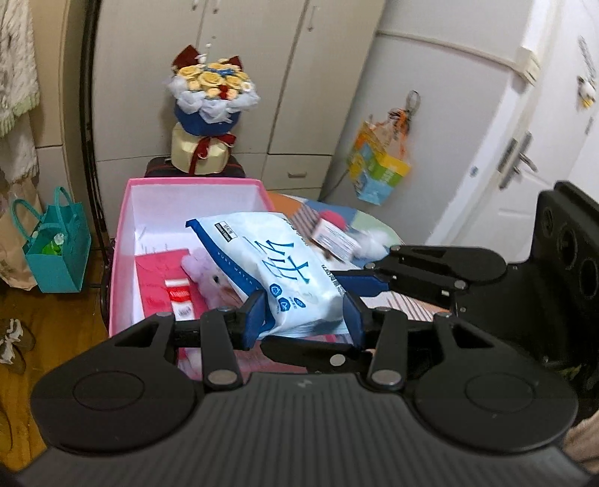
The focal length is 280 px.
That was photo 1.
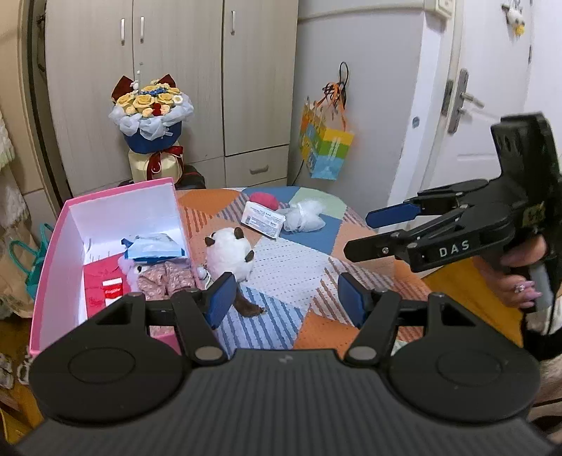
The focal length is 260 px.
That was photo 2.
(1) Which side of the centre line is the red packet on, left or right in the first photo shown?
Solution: left
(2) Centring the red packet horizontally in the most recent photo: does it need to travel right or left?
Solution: right
